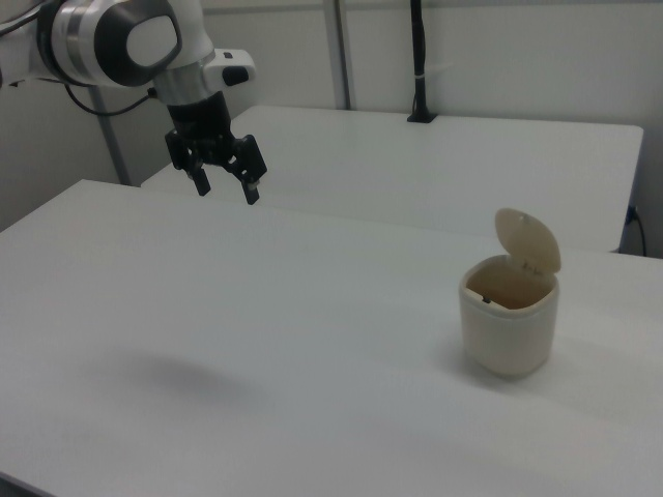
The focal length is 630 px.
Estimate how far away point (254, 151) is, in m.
0.848
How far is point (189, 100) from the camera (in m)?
0.788
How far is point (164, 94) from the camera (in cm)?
79.1
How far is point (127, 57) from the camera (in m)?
0.672
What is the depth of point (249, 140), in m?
0.839
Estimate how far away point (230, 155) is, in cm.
87.0
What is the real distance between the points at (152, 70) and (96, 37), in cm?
6.9
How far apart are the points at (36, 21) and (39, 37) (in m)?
0.019
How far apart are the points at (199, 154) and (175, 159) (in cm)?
5.9
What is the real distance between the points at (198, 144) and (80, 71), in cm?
20.3
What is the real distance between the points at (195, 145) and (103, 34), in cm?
23.7
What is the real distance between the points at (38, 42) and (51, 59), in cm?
2.2
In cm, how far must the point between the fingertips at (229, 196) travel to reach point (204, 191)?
4.4
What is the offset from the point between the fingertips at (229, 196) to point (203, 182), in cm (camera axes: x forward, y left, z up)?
1.2, 4.1, 2.1
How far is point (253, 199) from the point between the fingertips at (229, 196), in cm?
5.3
